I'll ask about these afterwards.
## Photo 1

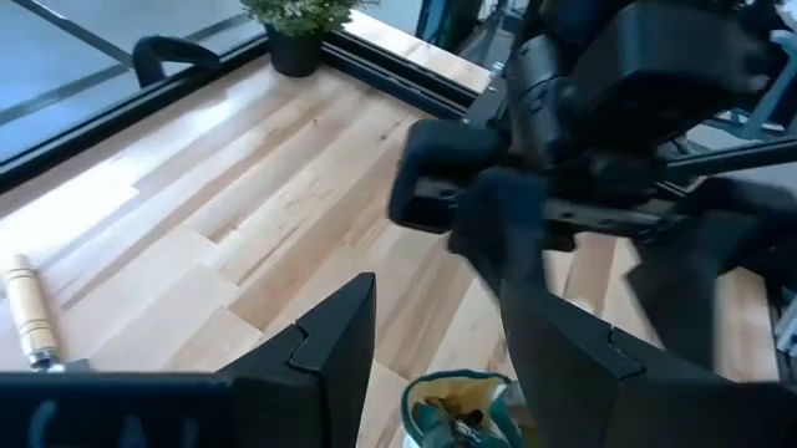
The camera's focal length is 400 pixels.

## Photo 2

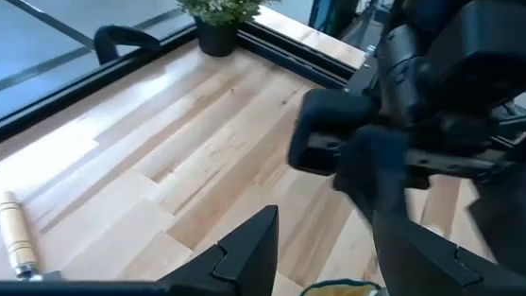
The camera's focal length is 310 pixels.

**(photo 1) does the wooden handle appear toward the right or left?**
left

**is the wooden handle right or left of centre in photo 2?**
left

